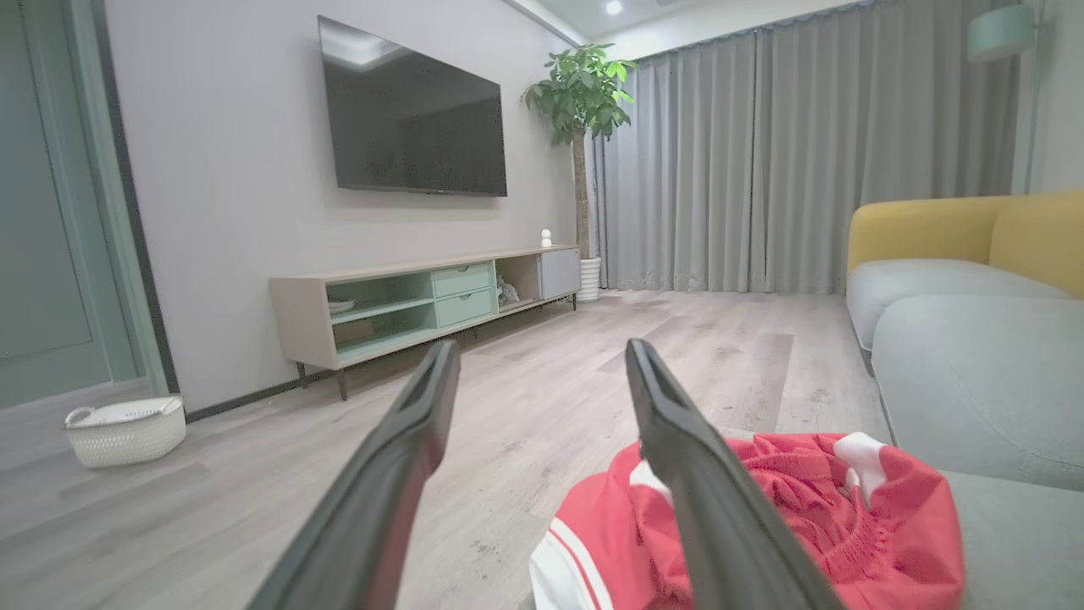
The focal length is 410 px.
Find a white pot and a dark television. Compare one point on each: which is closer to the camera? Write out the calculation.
White pot: pixel (588, 279), depth ≈ 349.2 cm
Dark television: pixel (415, 118), depth ≈ 217.0 cm
Compare the depths: 217.0 < 349.2
Answer: dark television
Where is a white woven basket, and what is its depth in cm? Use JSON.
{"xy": [126, 431], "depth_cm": 123.1}
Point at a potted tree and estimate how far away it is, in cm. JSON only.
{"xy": [582, 93], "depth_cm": 306.6}
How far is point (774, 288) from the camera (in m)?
3.426
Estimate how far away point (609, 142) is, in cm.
393.7
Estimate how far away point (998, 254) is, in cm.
190.3
